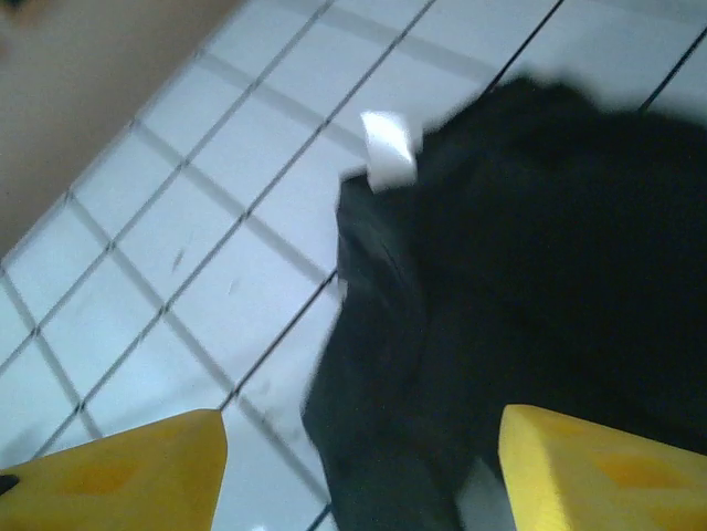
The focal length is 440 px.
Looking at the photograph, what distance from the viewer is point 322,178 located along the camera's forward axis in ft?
1.140

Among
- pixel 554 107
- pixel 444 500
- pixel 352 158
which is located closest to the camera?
pixel 444 500

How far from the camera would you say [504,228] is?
0.259m

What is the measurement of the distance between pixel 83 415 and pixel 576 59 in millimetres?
459

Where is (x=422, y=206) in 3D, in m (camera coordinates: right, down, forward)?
(0.044, -0.040, 0.276)

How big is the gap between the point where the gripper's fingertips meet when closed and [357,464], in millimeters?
164

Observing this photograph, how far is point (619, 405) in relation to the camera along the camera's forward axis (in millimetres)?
208

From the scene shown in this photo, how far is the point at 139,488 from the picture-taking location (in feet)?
0.200

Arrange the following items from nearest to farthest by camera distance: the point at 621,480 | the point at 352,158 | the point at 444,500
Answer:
the point at 621,480
the point at 444,500
the point at 352,158

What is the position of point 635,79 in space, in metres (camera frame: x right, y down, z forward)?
(0.190, -0.128, 0.290)

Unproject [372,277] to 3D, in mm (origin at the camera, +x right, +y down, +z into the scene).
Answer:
(12, 4, 272)

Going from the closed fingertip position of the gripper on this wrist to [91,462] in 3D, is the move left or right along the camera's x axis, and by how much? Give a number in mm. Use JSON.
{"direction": "left", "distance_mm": 44}

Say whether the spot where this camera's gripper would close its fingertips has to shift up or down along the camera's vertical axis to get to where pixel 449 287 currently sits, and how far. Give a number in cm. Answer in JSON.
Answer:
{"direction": "up", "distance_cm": 2.5}

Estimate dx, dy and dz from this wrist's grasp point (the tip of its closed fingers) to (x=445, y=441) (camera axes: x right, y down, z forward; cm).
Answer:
(4.6, 5.5, 13.4)

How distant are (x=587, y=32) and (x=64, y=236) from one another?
0.491m

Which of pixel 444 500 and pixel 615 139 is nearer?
pixel 444 500

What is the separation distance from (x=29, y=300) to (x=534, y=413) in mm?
475

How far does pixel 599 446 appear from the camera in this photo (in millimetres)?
70

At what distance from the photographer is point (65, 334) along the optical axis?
1.245 feet

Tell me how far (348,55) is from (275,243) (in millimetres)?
186

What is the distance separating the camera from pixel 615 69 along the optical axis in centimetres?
29.8

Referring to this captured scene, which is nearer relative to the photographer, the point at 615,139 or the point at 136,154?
the point at 615,139

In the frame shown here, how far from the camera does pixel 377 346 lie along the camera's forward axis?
0.257 metres

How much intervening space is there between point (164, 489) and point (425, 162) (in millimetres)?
260

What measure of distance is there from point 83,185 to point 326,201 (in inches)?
11.19

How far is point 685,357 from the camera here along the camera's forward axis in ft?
0.692

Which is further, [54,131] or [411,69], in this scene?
[54,131]
